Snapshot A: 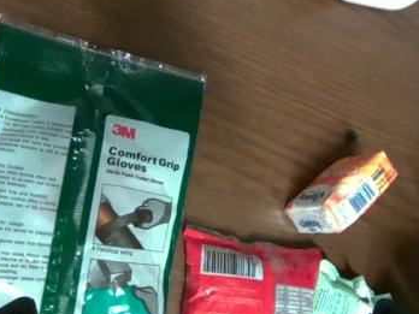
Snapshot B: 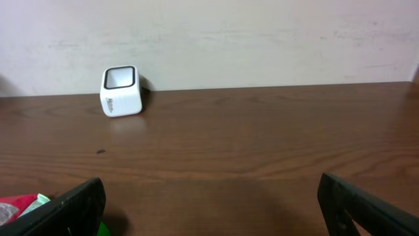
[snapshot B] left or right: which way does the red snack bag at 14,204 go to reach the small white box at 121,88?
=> Right.
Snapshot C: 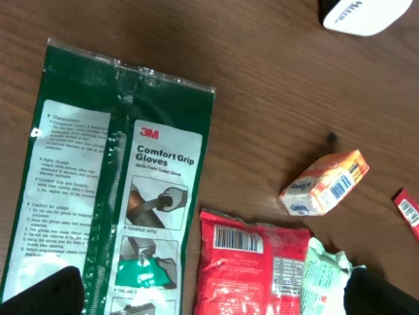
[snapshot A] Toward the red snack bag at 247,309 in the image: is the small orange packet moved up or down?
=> Down.
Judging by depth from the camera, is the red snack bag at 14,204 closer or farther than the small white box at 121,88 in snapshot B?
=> Closer.
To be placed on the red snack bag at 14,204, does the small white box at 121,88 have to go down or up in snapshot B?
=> Down.
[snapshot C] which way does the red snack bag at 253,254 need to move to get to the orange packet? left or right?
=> Right.
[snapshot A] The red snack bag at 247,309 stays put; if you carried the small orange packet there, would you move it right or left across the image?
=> Left.
